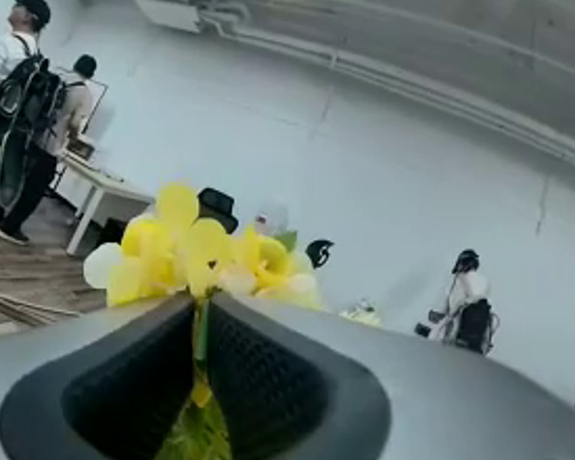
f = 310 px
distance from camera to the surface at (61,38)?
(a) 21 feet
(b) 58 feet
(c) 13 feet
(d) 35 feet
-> c
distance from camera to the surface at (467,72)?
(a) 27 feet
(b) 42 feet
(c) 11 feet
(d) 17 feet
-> c
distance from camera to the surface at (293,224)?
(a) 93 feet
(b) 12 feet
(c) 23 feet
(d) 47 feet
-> b
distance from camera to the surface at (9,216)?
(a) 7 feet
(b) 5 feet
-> a
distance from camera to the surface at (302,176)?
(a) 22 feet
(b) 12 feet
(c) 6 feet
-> b
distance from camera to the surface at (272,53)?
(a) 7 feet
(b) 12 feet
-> b
